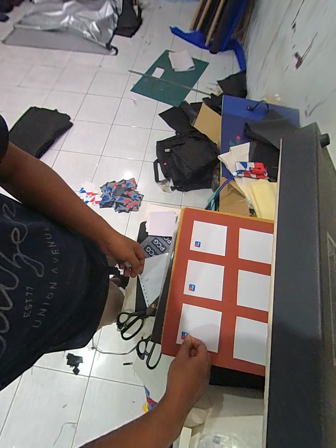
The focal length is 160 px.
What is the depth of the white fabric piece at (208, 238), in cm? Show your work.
Endpoints: (191, 235), (226, 241)
Physical span ≈ 10.3 cm
Apparent span = √((226 − 191)² + (241 − 235)²) = 36 px
Distance from the camera = focal length × physical span / apparent span = 160 × 10.3 / 36 = 45.8 cm
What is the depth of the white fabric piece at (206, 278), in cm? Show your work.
Endpoints: (185, 277), (223, 283)
Physical span ≈ 10.3 cm
Apparent span = √((223 − 185)² + (283 − 277)²) = 38 px
Distance from the camera = focal length × physical span / apparent span = 160 × 10.3 / 38 = 43.4 cm
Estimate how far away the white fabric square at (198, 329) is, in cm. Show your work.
Endpoints: (179, 324), (219, 332)
Physical span ≈ 10.3 cm
Apparent span = √((219 − 179)² + (332 − 324)²) = 41 px
Distance from the camera = focal length × physical span / apparent span = 160 × 10.3 / 41 = 40.2 cm
